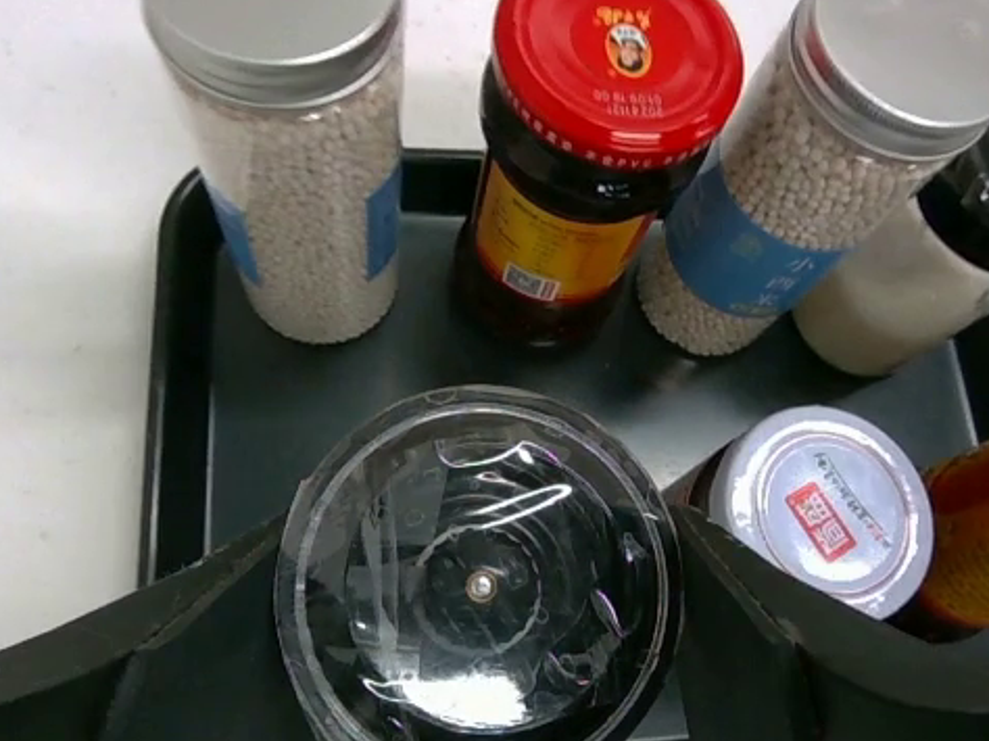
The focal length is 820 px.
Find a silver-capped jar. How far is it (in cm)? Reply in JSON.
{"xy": [891, 67], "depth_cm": 19.8}
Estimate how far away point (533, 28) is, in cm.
20.2
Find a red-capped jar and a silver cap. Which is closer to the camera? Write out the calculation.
Red-capped jar: pixel (612, 74), depth: about 20.2 cm
Silver cap: pixel (278, 15), depth: about 17.5 cm
Compare the depths: 17.5 < 20.2
Closer: silver cap
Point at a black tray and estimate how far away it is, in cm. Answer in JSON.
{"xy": [251, 403], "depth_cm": 30.0}
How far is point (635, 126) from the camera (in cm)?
19.9
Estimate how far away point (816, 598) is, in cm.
9.7
